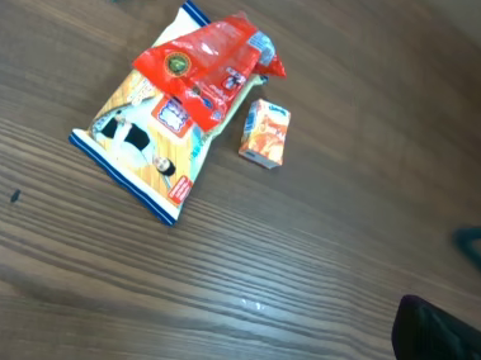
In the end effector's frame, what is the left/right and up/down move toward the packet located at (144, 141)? left 45 mm, down 80 mm
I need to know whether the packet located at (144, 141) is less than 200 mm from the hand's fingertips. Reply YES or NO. NO
